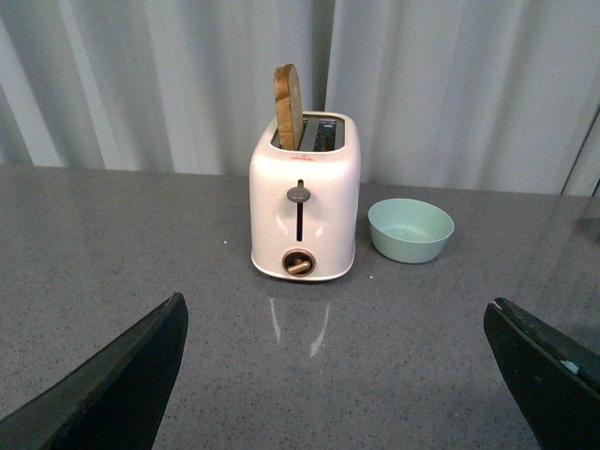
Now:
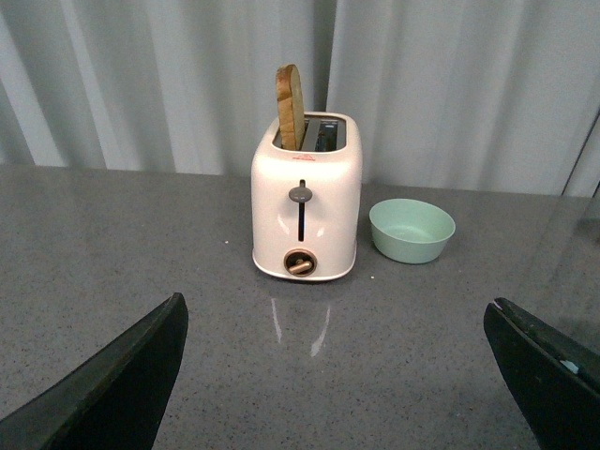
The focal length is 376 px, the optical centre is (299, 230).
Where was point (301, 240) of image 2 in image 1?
[299, 240]
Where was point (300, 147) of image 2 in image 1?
[298, 147]
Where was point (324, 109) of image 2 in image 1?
[323, 108]
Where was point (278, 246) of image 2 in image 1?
[277, 246]
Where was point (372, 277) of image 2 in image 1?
[371, 276]
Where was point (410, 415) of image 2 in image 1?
[408, 416]
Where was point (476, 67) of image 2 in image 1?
[475, 66]
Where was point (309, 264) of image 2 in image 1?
[308, 264]
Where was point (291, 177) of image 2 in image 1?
[289, 177]
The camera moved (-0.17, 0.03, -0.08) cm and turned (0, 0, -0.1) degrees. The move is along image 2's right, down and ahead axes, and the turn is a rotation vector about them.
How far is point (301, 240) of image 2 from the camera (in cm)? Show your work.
Match in image 1: (299, 240)
Lens distortion: small
Corrected for the turn = (299, 240) rotated by (0, 0, 0.1) degrees = (299, 240)
Parallax in x = 299 − 301 = -2 px, too small to triangulate
Depth by eye ≈ 42.7 cm
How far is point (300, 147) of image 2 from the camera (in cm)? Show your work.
Match in image 1: (298, 147)
Lens distortion: small
Corrected for the turn = (298, 147) rotated by (0, 0, 0.1) degrees = (298, 147)
Parallax in x = 298 − 300 = -2 px, too small to triangulate
Depth by eye ≈ 46.4 cm
